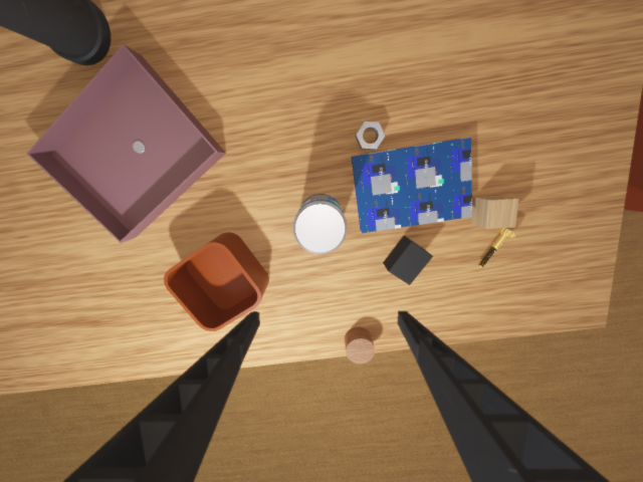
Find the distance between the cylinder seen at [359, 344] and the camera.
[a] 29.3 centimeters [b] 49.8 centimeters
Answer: b
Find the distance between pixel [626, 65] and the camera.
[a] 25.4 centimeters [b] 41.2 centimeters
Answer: b
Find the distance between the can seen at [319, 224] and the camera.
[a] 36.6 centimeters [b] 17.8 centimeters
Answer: a
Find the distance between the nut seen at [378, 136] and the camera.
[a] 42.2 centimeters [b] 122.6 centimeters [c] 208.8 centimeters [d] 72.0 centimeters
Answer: a
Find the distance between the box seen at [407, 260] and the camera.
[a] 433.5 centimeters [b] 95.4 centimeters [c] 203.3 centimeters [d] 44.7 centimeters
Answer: d
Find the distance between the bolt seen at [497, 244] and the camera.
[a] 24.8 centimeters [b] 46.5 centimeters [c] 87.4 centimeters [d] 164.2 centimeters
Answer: b
